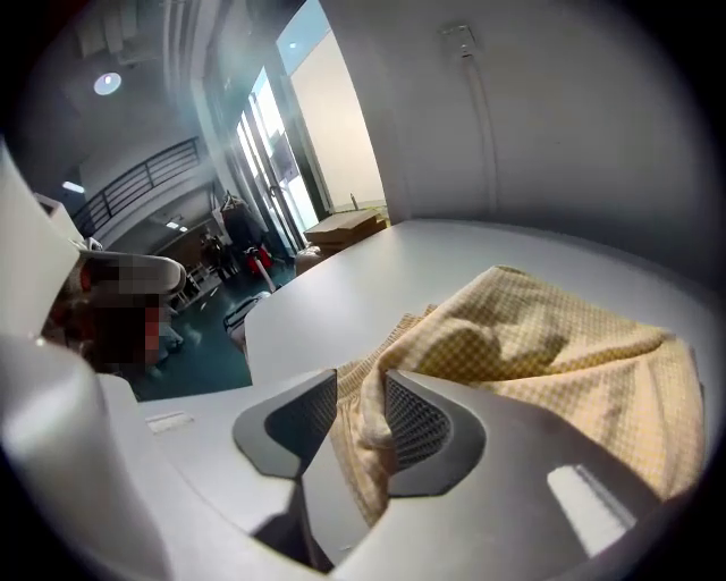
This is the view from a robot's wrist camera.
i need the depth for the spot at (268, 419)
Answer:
The spot at (268, 419) sits about 2.0 in away.
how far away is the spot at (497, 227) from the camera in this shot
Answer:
The spot at (497, 227) sits about 13.7 in away.
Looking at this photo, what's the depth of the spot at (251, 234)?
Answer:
99.4 in or so.
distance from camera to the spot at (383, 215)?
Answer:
Roughly 24.6 in from the viewpoint.
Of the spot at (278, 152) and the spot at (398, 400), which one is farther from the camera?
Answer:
The spot at (278, 152) is the more distant one.
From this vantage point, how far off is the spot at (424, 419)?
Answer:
The camera is 2.5 in from the spot at (424, 419).
